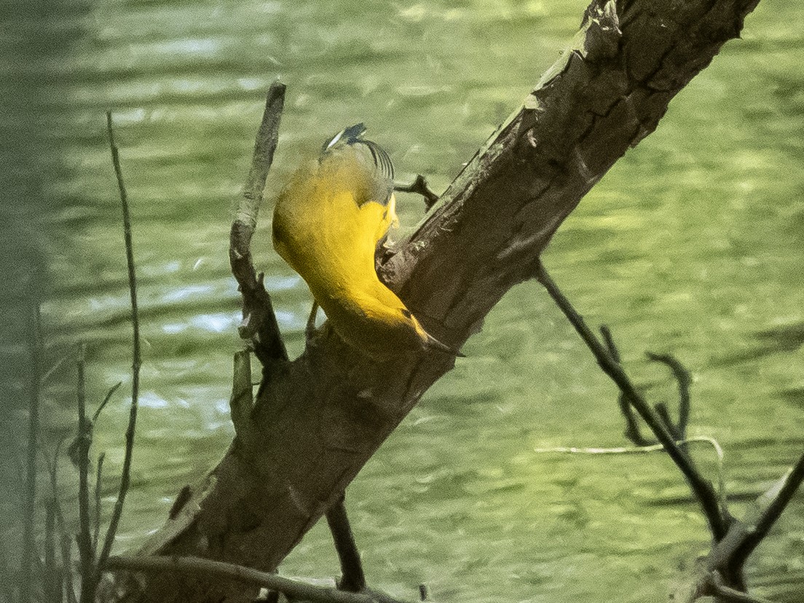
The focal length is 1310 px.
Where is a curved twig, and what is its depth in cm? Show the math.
Pixel: (641, 408)
Edges: (537, 263), (725, 533)
Apparent size = √((725 - 537)² + (533 - 263)²) = 329 px
True size ≈ 17.2 cm
Distance from the camera = focal length × true size / apparent size = 1310 × 17.2 / 329 = 68.5 cm
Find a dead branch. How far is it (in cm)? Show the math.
Pixel: (244, 231)
Edges: (263, 364), (275, 82)
Apparent size = √((275 - 263)² + (364 - 82)²) = 282 px
True size ≈ 13.2 cm
Distance from the camera = focal length × true size / apparent size = 1310 × 13.2 / 282 = 61.3 cm
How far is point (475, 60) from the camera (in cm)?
86.4
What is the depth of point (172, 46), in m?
0.860
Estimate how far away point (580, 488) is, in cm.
91.2
